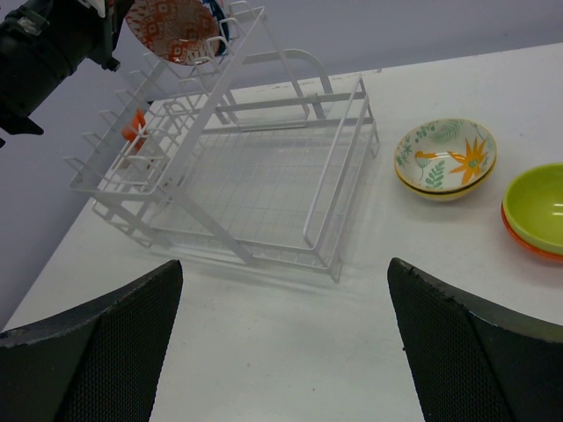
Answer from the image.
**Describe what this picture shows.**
A white wire rack stands on a pale surface with colourful bowls to its right, a patterned dish near the top left, and dark gripper parts in the foreground.

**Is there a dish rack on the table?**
Yes, a white dish rack is standing on the table.

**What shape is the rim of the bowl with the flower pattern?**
The rim of the patterned bowl is round.

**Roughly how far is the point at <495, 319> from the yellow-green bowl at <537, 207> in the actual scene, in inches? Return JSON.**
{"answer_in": 15.3}

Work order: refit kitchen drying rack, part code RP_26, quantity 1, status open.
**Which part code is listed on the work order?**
RP_26

